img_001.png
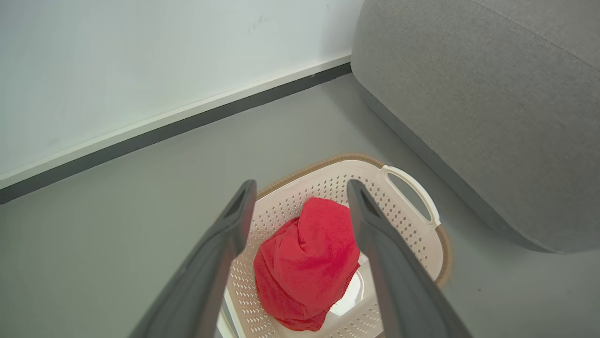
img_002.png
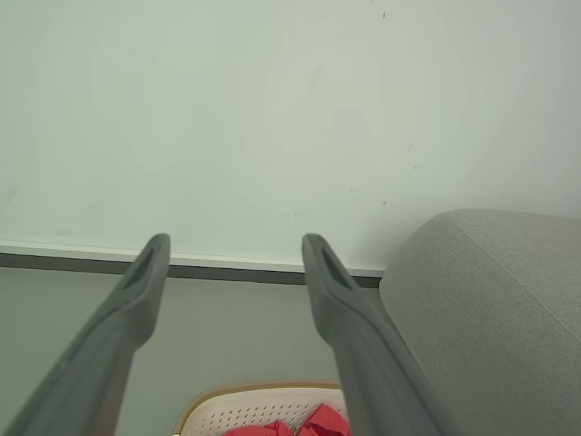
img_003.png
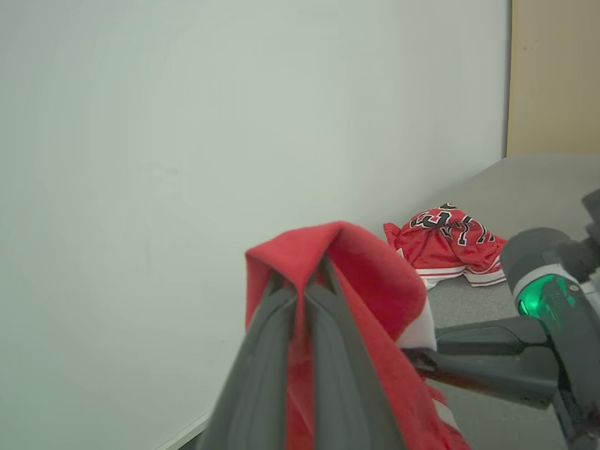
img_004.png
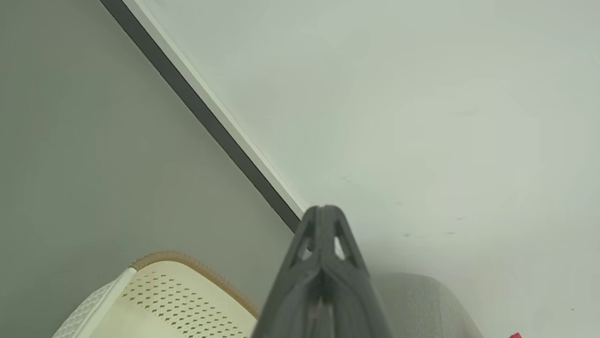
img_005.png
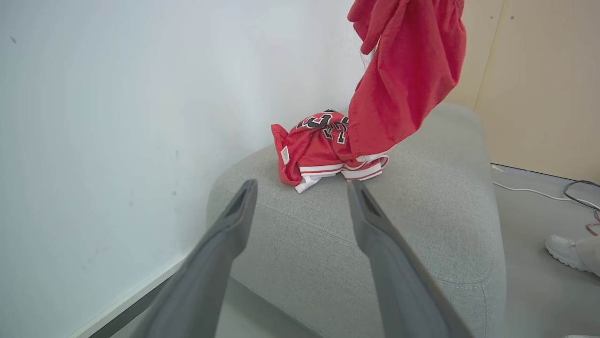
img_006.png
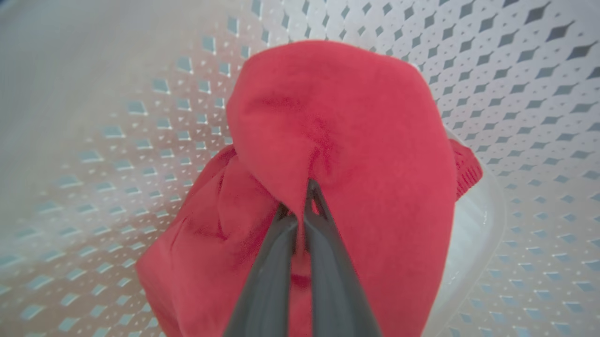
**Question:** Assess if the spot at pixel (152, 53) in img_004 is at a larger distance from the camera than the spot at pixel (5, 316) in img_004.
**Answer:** yes

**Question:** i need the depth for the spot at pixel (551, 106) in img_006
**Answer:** 11.1 centimetres

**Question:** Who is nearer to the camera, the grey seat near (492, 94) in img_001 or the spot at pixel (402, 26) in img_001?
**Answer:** the grey seat near (492, 94) in img_001

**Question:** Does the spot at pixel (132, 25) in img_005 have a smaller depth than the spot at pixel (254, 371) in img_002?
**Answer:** yes

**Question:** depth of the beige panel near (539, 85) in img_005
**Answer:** 109.1 centimetres

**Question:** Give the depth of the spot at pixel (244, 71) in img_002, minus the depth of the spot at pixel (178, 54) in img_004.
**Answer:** -9.7 centimetres

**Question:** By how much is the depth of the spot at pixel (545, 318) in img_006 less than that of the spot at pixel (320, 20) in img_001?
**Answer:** 42.9 centimetres

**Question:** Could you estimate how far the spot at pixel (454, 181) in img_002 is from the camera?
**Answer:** 77.8 centimetres

